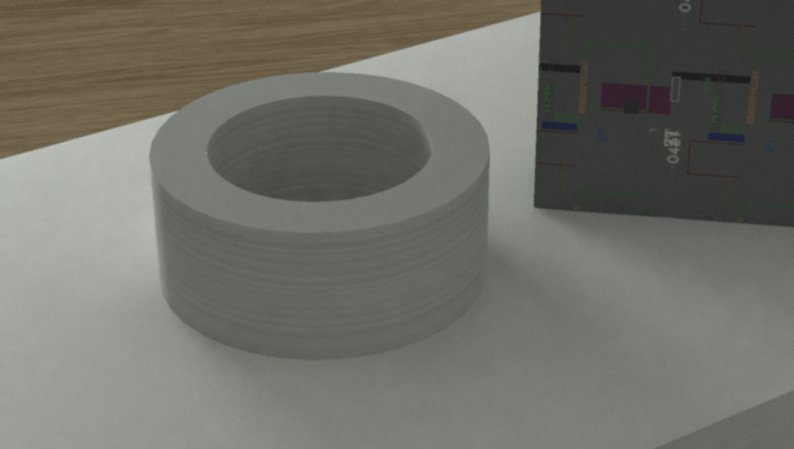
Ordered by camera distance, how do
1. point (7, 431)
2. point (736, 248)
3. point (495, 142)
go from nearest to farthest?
point (7, 431), point (736, 248), point (495, 142)

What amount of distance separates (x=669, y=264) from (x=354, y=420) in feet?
0.464

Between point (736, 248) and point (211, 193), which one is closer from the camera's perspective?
point (211, 193)

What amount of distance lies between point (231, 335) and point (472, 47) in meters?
0.246

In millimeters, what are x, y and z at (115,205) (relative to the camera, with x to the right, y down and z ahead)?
(-104, -7, 692)

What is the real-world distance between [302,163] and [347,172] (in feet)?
0.055

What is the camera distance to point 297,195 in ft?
2.235

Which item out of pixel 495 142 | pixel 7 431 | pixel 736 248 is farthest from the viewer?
pixel 495 142

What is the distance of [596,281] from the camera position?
645 mm

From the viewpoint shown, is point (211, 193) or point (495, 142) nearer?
point (211, 193)

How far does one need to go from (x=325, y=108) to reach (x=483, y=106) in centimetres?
11.4

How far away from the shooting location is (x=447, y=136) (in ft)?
2.084

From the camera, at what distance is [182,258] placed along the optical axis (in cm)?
61.0

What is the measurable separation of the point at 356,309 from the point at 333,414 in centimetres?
3.7

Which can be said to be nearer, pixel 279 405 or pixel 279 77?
pixel 279 405

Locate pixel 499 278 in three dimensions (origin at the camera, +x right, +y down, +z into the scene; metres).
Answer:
(0.035, 0.019, 0.647)

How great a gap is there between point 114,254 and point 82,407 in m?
0.091

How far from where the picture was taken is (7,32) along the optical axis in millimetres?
3348

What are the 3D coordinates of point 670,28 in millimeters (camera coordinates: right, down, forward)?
(94, -67, 643)

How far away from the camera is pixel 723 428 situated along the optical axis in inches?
22.75

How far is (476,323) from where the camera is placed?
24.52 inches

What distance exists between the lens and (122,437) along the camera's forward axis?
570 millimetres

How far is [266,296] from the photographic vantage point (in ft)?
1.952
